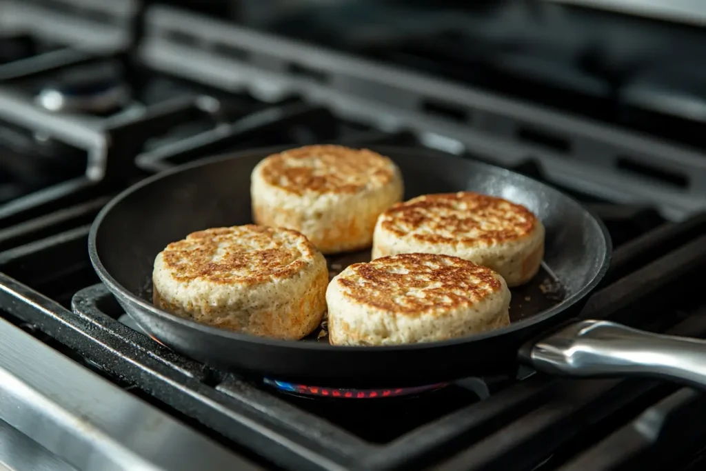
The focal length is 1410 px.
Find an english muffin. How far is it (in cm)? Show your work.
Pixel: (415, 300)
Edge pixels: (329, 305), (509, 294)
Size in the image = √((509 - 329)² + (305 - 294)²) = 180 px
Real size ≈ 8.7 cm
Depth = focal length · real size / size in the image = 1410 · 8.7 / 180 = 68.1 cm
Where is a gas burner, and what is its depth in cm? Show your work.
Pixel: (349, 392)
Edge pixels: (263, 381), (447, 385)
Size in the image = √((447 - 263)² + (385 - 381)²) = 184 px
Real size ≈ 8.9 cm
Depth = focal length · real size / size in the image = 1410 · 8.9 / 184 = 68.2 cm
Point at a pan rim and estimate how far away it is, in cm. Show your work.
Pixel: (328, 347)
Edge pixels: (88, 252), (604, 272)
Size in the image = √((604 - 88)² + (272 - 252)²) = 516 px
Real size ≈ 24.6 cm
Depth = focal length · real size / size in the image = 1410 · 24.6 / 516 = 67.2 cm
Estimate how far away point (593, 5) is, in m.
0.934
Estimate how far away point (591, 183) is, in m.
0.929
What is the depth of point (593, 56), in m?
0.964
